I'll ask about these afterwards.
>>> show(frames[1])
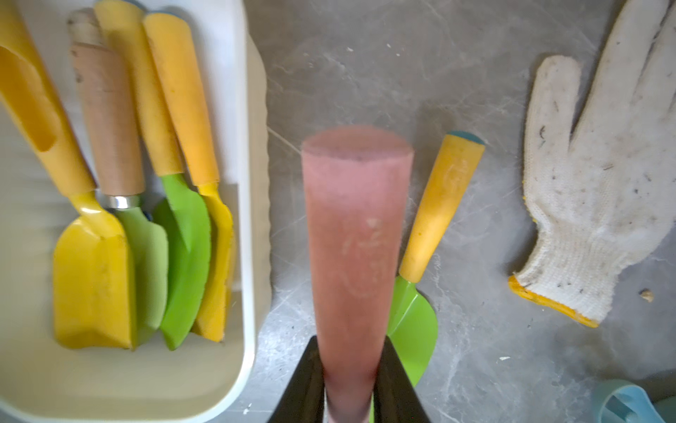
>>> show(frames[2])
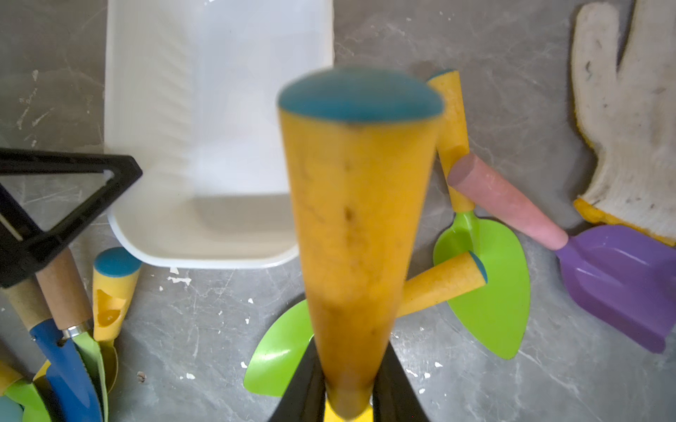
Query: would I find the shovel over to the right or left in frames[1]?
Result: left
